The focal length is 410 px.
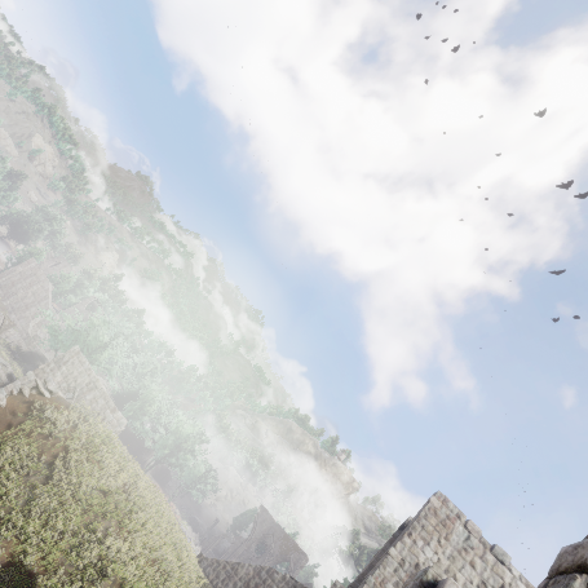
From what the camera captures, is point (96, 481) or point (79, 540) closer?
point (79, 540)

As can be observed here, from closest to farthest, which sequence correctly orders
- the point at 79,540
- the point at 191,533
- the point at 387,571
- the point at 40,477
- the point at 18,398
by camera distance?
the point at 79,540, the point at 40,477, the point at 18,398, the point at 387,571, the point at 191,533

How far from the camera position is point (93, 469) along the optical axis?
8685 millimetres

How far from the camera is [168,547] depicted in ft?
28.9

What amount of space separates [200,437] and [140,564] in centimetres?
5015

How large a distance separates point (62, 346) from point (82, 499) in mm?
35571

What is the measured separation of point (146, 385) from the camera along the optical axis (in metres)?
54.6

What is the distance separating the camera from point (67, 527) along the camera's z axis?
7533 mm

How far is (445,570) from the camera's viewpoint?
16.9 metres

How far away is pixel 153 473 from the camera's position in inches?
2534

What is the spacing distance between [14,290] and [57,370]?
3571 cm

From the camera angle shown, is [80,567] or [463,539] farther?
[463,539]

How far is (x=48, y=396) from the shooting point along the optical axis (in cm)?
967

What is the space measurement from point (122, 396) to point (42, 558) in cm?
5058

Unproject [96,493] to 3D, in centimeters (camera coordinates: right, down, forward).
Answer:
(-389, 383, 815)

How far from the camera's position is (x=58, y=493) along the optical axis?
785 centimetres

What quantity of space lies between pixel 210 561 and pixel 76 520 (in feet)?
85.3

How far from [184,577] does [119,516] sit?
222 cm

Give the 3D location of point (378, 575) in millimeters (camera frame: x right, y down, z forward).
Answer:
(2958, 10198, 16354)

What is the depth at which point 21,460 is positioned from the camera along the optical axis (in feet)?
26.6

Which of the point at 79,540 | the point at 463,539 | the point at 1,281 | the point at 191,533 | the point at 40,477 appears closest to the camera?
the point at 79,540

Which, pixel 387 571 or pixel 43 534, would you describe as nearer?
pixel 43 534

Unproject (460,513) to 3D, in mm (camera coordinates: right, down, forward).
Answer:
(6521, 8632, 17835)
